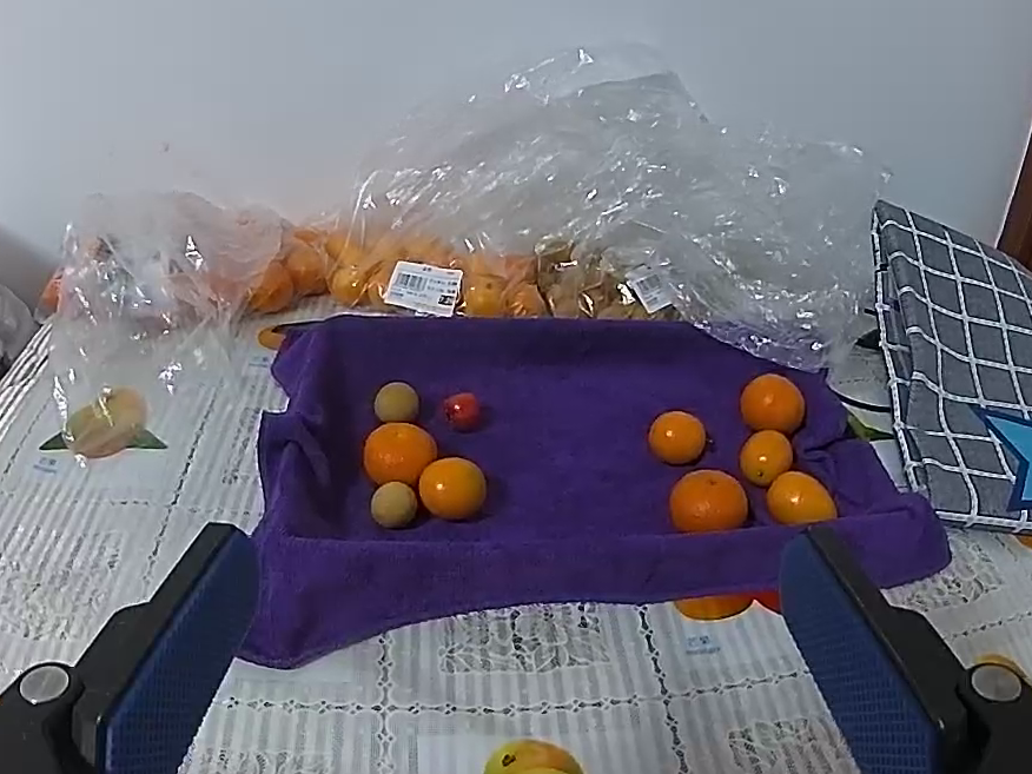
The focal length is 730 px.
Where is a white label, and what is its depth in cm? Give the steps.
Location: (429, 291)
Endpoints: (388, 283), (458, 294)
Apparent size = sqrt((458 - 388)^2 + (294 - 283)^2) = 71 px
Real size: about 5.7 cm
Depth = focal length * real size / apparent size = 730 * 5.7 / 71 = 58.6 cm
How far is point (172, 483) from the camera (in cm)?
38.1
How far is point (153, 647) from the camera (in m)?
0.07
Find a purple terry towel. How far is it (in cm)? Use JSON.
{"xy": [587, 494], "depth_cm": 40.0}
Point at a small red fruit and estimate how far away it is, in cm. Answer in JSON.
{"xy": [462, 409], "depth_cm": 43.5}
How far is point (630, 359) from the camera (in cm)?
50.6
